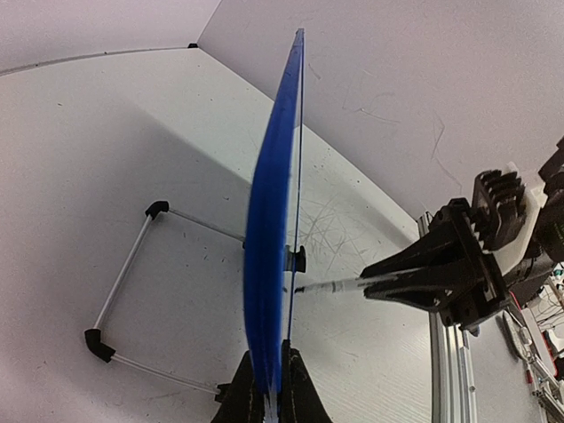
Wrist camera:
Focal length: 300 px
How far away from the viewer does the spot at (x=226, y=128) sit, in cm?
46.6
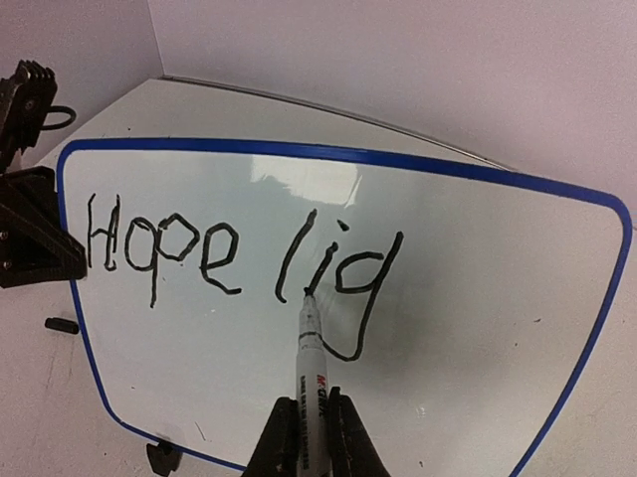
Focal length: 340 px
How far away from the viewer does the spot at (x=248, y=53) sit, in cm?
55.3
